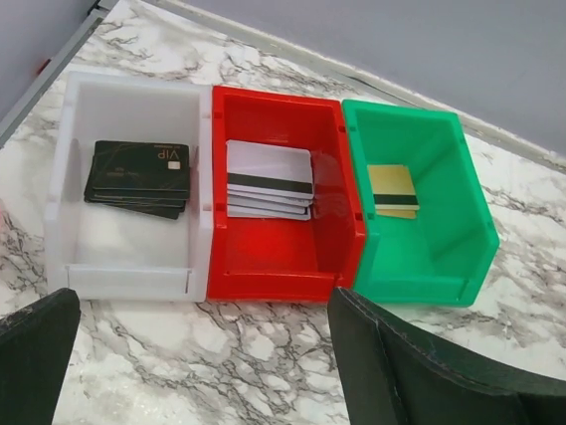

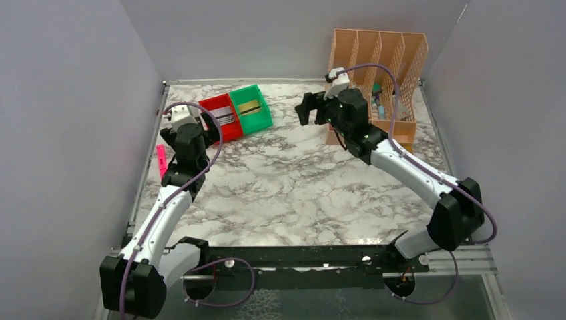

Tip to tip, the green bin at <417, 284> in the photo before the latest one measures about 18.5 cm.
